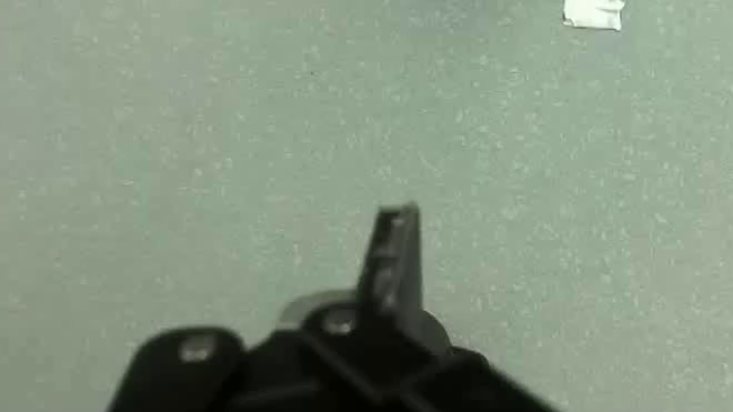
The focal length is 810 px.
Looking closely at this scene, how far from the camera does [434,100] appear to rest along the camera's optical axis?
59.6cm

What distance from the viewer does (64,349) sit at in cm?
74.5

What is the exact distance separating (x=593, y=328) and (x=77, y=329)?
43.4 cm

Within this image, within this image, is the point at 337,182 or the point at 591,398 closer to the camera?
the point at 591,398

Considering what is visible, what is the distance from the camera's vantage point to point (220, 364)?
0.110m

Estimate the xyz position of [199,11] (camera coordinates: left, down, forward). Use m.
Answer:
(0.130, -0.154, 0.655)

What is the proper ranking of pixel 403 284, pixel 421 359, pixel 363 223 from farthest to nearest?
pixel 363 223 → pixel 403 284 → pixel 421 359

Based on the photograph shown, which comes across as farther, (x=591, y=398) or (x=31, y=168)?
(x=31, y=168)

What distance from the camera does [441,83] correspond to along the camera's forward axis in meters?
0.593

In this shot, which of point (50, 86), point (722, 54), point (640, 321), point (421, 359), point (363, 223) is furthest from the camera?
point (50, 86)

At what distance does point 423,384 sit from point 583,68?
1.624ft

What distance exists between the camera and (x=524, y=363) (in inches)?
23.60

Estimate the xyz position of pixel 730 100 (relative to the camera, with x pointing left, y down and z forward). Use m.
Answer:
(-0.246, -0.071, 0.523)

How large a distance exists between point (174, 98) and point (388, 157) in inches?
7.27

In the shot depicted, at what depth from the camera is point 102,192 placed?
710mm

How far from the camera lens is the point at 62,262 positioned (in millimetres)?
734

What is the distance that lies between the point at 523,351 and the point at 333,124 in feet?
0.726

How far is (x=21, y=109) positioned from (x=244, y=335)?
271mm

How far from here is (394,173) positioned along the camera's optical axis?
615 millimetres

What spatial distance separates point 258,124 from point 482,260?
0.205 m

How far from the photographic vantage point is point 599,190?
56.3 centimetres

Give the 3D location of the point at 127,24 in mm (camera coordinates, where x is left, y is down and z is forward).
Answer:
(191, -147, 680)

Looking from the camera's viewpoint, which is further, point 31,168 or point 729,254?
point 31,168
